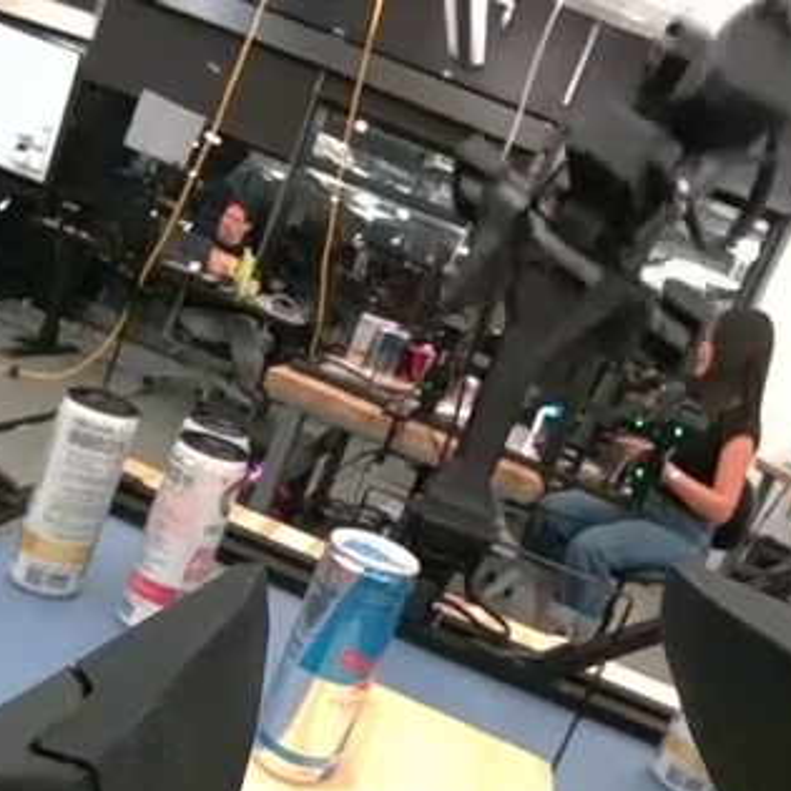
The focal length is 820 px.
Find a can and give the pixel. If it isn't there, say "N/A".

(335, 651)

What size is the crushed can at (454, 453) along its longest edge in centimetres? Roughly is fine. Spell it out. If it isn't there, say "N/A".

N/A

